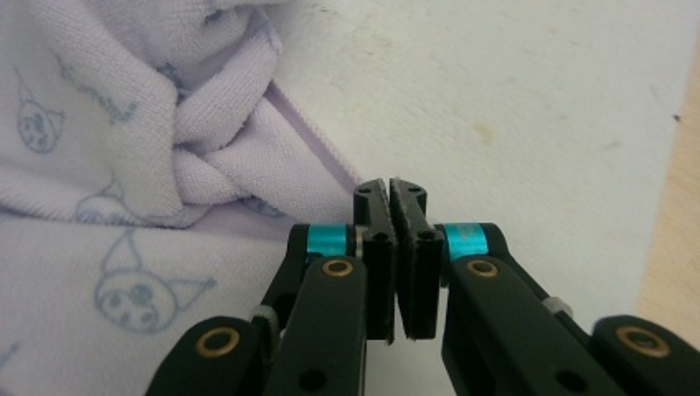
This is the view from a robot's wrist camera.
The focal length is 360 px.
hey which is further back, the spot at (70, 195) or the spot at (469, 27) spot at (469, 27)
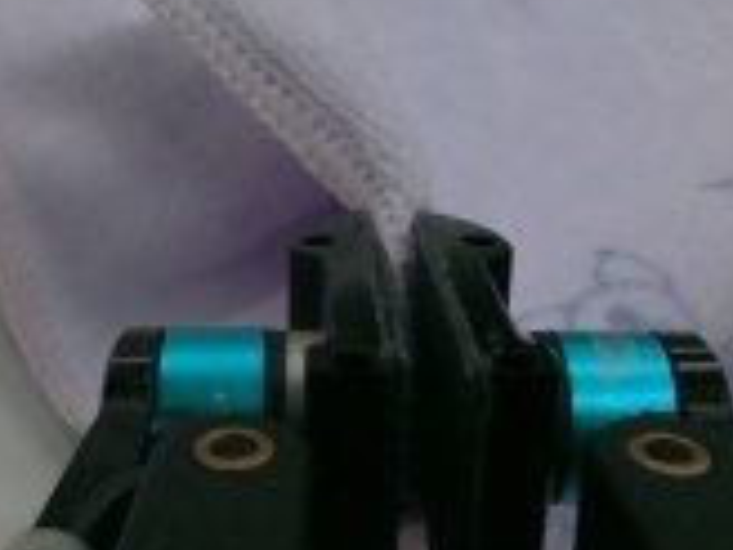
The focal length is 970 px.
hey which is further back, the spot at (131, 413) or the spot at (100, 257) spot at (100, 257)
